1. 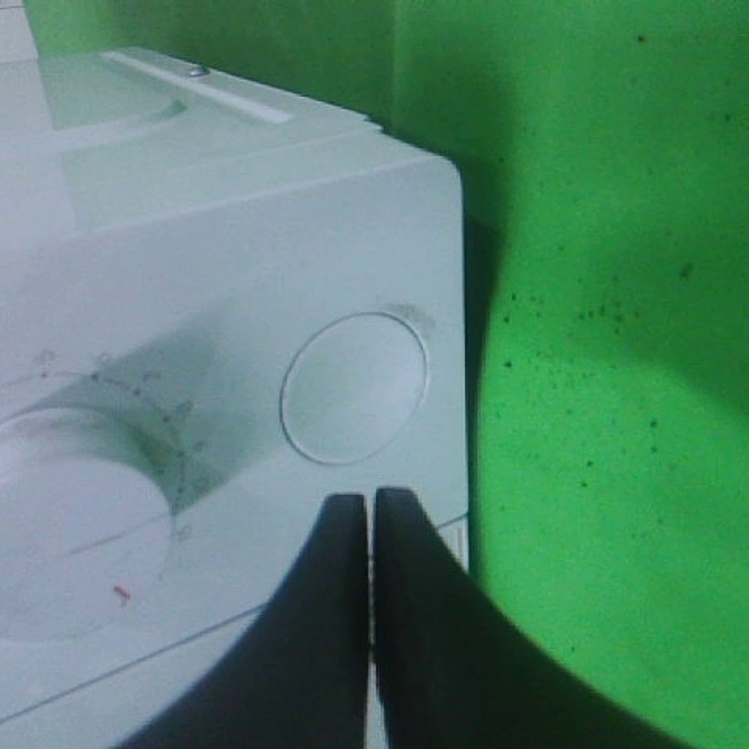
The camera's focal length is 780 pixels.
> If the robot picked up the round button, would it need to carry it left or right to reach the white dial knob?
left
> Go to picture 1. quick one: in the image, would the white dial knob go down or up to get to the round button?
up
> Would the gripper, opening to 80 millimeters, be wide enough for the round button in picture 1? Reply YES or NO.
YES
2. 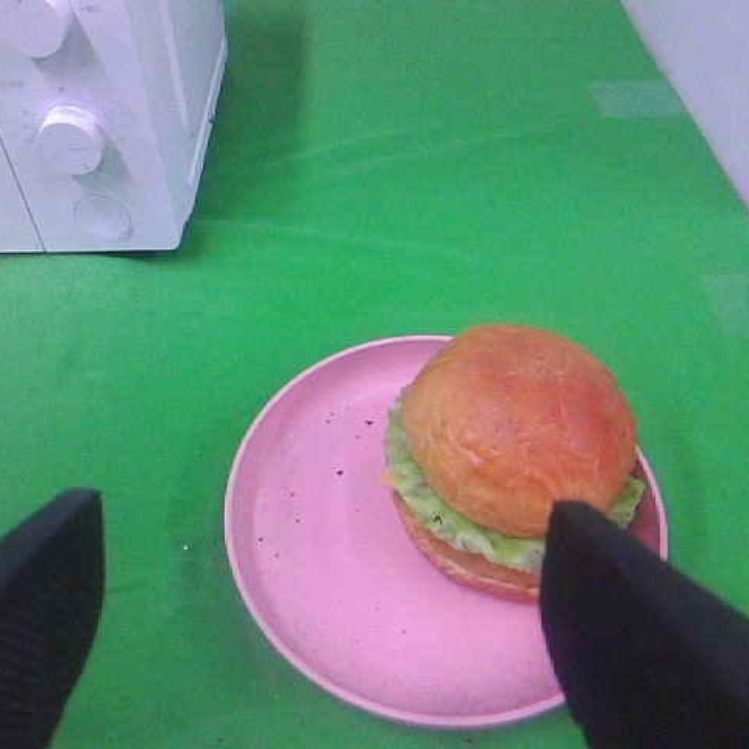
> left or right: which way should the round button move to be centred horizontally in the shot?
right
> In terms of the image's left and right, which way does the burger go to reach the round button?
left
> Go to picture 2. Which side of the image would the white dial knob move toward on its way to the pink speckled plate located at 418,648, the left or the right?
right
